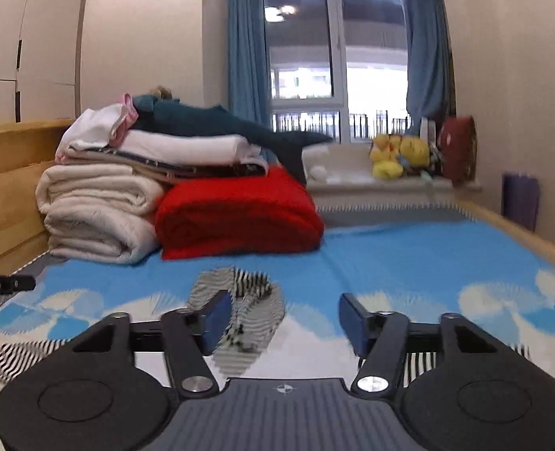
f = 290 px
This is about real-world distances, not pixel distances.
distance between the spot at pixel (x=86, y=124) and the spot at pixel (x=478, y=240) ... 1622 millimetres.
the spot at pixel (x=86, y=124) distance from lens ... 1003 millimetres.
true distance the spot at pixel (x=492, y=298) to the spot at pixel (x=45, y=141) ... 1808 millimetres.
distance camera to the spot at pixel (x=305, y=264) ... 919 millimetres.
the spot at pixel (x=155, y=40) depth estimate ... 1253 millimetres.
